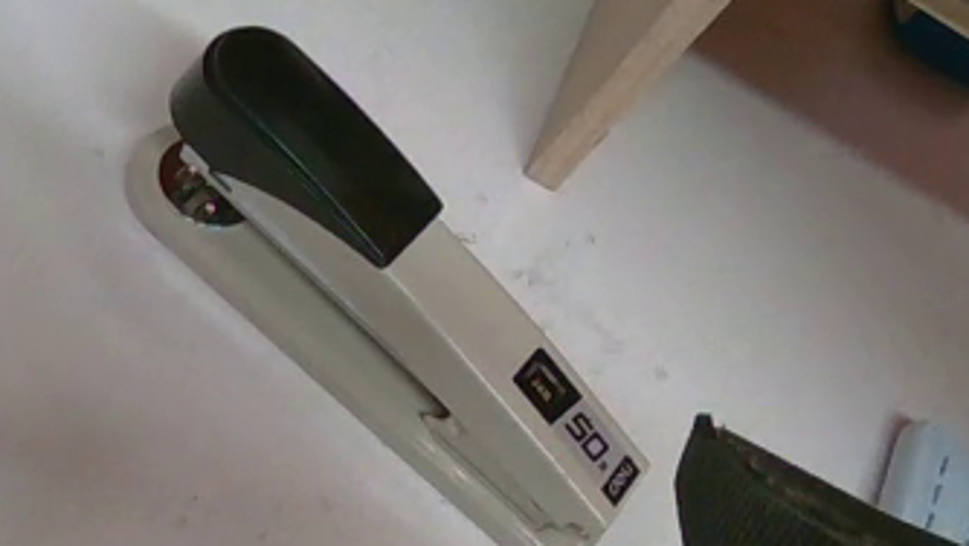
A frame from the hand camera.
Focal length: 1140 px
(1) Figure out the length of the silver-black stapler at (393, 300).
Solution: 14.3 centimeters end to end.
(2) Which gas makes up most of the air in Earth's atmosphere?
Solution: Nitrogen
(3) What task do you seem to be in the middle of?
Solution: I seem to be reaching toward a stapler, perhaps to pick it up.
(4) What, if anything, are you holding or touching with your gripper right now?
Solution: Nothing that can be seen
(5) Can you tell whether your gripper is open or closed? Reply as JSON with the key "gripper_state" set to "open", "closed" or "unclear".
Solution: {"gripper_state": "unclear"}
